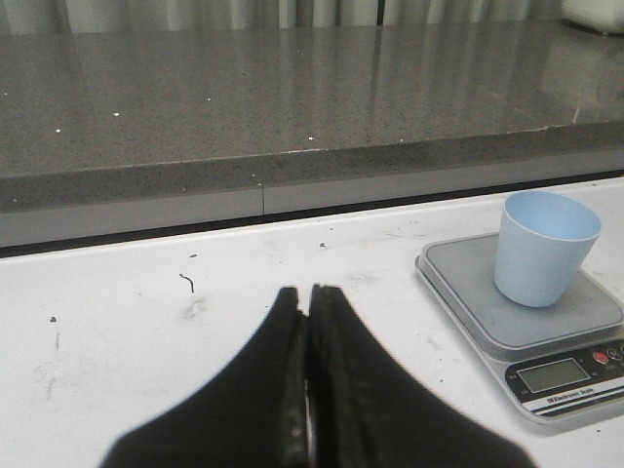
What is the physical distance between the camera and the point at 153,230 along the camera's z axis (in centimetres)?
55.8

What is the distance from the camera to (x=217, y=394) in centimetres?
7.1

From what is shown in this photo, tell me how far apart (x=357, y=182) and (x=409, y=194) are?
0.081 m

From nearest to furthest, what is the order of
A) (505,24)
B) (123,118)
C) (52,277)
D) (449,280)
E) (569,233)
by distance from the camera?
1. (569,233)
2. (449,280)
3. (52,277)
4. (123,118)
5. (505,24)

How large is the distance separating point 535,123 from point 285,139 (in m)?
0.331

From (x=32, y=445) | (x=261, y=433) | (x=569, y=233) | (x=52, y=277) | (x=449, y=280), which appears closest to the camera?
(x=261, y=433)

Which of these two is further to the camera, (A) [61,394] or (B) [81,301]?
(B) [81,301]

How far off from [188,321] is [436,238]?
29.9cm

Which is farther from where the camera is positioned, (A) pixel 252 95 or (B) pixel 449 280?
(A) pixel 252 95

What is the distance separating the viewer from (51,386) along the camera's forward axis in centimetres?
38.6

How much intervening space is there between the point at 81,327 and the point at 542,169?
60.2cm

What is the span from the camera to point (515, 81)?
2.561 ft

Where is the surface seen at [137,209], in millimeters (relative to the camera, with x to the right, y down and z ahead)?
(-195, -4, 536)

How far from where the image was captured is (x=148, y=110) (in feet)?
2.087

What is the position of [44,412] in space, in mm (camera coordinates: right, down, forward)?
(-204, 152, 366)

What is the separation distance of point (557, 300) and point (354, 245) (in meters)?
0.215

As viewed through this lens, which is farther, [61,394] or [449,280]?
[449,280]

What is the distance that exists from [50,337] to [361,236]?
13.18 inches

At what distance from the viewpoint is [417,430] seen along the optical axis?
0.062 m

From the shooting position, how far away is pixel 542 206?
1.391 feet

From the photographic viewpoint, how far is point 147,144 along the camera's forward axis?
548 mm

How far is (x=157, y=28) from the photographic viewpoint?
41.59 inches

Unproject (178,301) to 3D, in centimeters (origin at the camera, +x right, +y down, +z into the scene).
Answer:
(-13.1, 8.8, 47.1)
